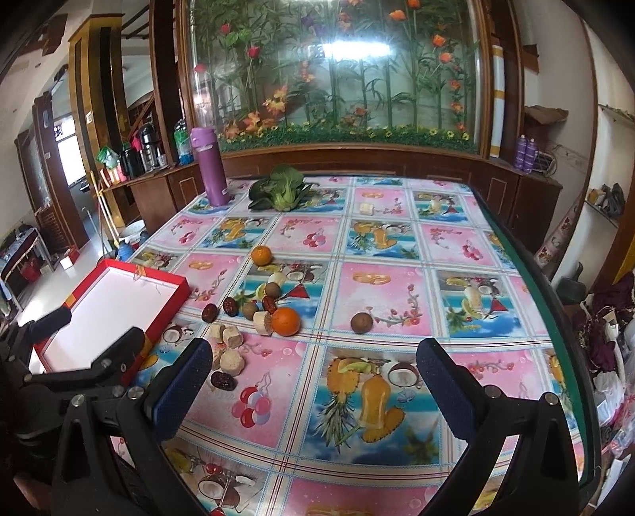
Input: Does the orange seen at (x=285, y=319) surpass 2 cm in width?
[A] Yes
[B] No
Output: A
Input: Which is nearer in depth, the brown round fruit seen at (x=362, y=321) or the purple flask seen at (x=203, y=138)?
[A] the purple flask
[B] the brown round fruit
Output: B
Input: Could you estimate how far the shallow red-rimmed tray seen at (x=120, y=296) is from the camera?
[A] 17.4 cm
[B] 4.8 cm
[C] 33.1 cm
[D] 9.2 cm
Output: C
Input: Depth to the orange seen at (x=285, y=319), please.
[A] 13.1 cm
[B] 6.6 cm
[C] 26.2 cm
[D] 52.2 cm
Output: C
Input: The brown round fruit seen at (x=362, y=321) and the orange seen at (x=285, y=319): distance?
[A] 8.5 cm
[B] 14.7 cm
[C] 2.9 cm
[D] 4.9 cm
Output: A
